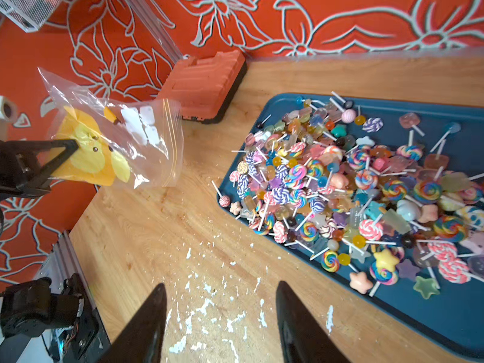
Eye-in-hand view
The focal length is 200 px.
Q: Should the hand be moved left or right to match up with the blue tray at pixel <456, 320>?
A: right
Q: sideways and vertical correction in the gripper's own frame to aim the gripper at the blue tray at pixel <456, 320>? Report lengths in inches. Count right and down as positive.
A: 9.4, 5.0
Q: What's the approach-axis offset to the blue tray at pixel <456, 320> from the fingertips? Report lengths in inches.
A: 2.5
